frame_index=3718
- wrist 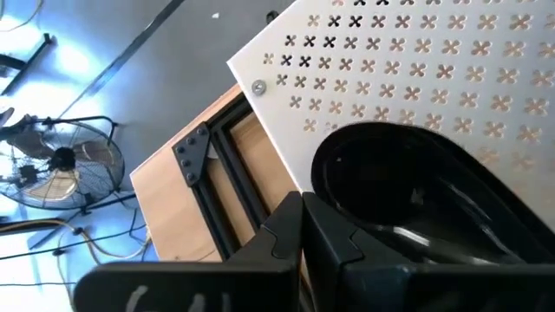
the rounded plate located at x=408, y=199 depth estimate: 4.9in.
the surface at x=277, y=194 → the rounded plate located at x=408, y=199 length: 8.0in.
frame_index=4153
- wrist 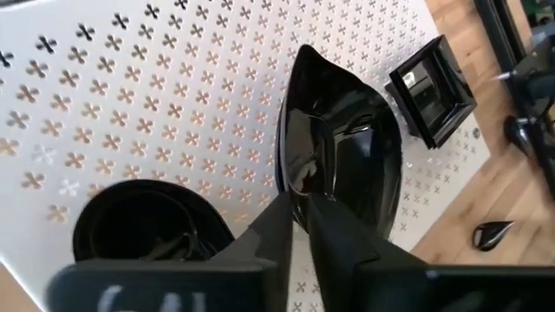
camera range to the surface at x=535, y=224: 23.8in.
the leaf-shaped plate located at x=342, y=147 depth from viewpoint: 6.1in.
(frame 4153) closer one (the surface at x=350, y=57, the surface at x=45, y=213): The surface at x=45, y=213.
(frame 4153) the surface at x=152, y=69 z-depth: 5.4in.
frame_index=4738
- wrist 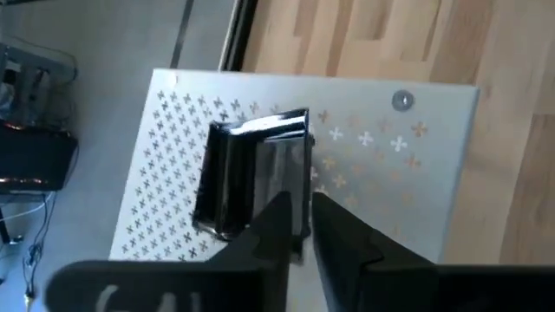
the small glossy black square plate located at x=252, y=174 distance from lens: 5.8in.
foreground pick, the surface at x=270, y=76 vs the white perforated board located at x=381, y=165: The white perforated board located at x=381, y=165.
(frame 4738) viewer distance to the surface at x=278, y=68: 14.1in.
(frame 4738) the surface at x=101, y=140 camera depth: 83.2in.
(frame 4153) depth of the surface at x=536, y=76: 22.8in.
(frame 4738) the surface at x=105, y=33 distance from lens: 90.0in.
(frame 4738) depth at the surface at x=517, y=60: 9.3in.
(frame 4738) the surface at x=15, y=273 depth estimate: 99.9in.
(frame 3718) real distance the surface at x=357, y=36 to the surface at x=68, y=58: 100.6in.
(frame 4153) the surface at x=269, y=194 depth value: 6.3in.
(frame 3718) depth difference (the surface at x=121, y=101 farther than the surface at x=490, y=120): 63.3in.
